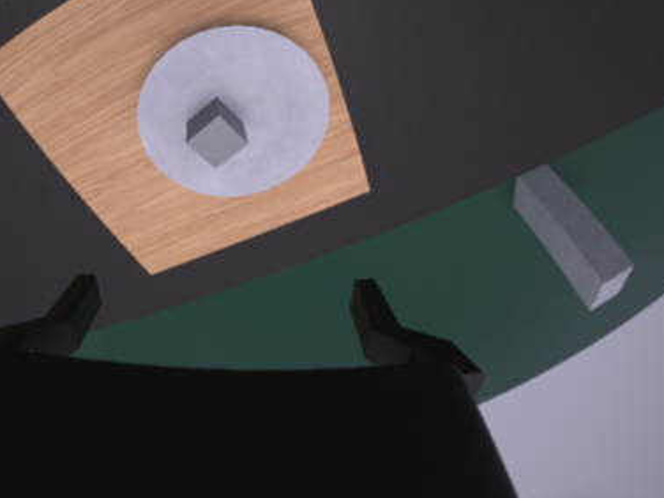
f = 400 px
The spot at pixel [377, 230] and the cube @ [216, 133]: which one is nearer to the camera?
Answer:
the cube @ [216, 133]
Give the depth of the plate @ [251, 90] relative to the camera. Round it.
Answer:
0.38 m
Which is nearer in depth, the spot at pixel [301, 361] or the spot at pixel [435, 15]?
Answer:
the spot at pixel [435, 15]
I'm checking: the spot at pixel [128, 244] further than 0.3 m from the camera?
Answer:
yep
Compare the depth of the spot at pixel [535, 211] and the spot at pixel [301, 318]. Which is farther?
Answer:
the spot at pixel [301, 318]
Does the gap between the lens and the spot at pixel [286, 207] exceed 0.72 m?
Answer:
nope
